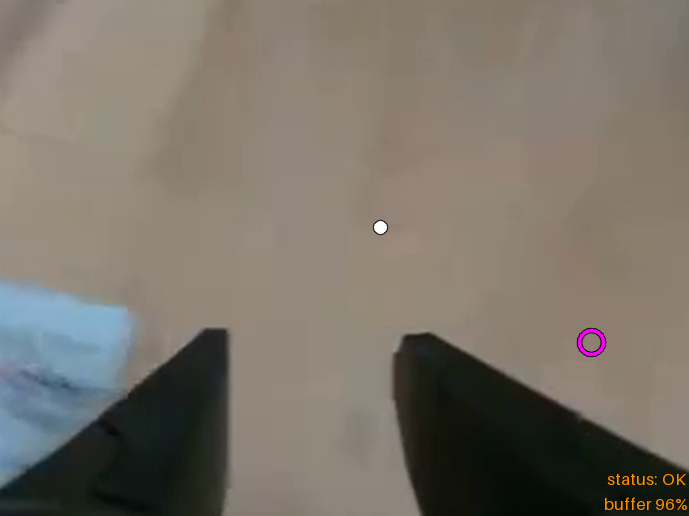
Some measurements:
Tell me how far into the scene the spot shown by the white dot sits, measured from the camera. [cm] 19.5 centimetres
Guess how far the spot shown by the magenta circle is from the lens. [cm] 19.4 centimetres
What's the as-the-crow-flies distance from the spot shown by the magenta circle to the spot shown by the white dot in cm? 6.0 centimetres
